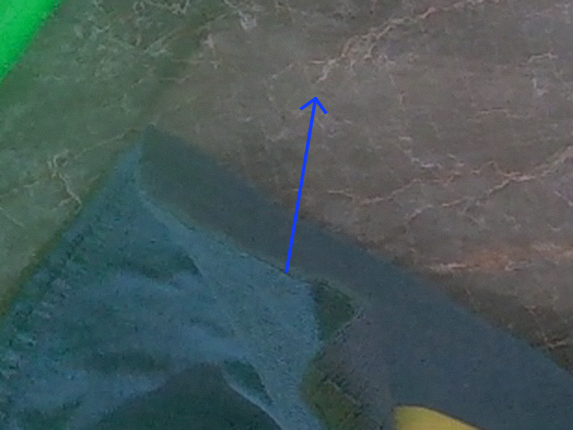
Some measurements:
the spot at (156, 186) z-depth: 25 centimeters
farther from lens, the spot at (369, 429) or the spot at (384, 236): the spot at (384, 236)
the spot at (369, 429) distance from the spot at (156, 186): 18 centimeters
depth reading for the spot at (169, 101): 26 centimeters
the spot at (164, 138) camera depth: 26 centimeters
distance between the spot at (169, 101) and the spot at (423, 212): 10 centimeters
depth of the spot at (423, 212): 27 centimeters
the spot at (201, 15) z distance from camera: 26 centimeters
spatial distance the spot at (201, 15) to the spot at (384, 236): 10 centimeters
